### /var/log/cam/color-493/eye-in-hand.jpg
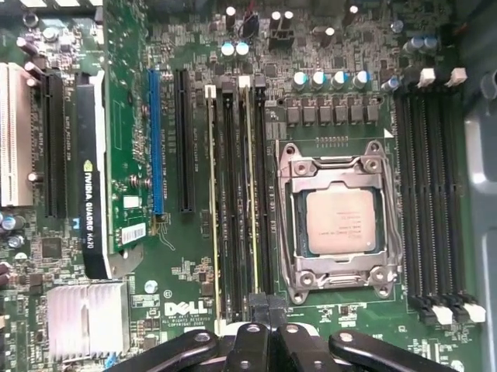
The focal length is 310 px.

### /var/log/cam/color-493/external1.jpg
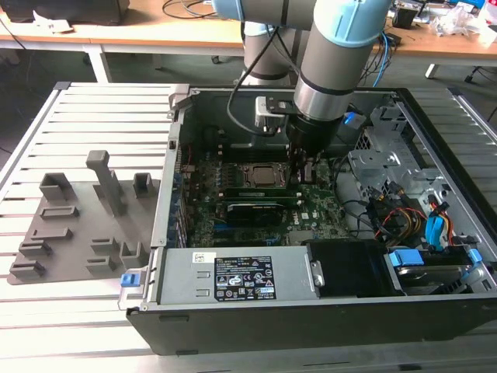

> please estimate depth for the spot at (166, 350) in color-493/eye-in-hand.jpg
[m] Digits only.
0.091
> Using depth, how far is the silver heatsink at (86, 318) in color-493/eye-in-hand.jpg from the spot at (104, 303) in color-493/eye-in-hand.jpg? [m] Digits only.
0.014
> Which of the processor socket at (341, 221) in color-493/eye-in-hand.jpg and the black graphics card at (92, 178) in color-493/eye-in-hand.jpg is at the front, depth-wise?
black graphics card
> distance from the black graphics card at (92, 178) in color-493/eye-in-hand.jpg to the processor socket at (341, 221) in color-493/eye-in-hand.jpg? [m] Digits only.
0.142
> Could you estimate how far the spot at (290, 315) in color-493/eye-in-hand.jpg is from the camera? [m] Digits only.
0.196
